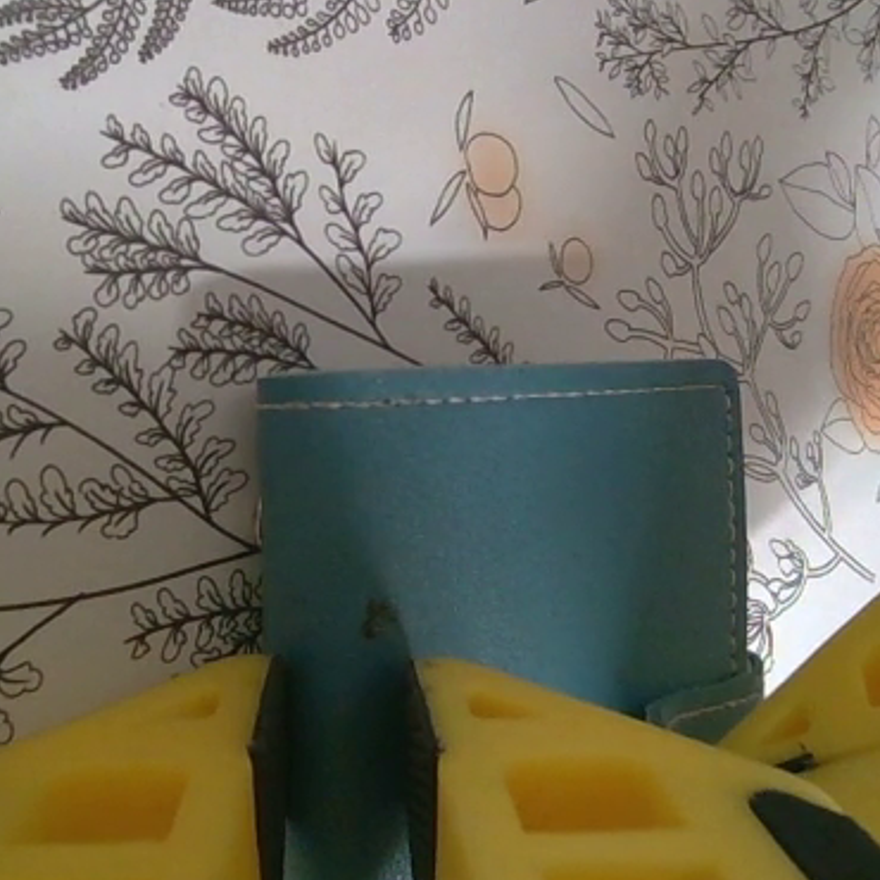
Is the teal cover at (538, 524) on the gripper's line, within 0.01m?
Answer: nope
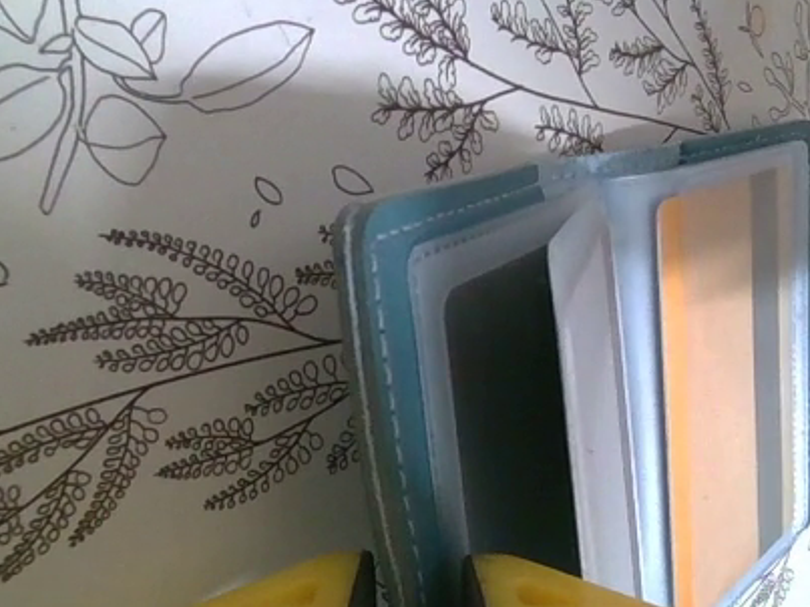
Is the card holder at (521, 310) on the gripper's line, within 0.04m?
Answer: yep
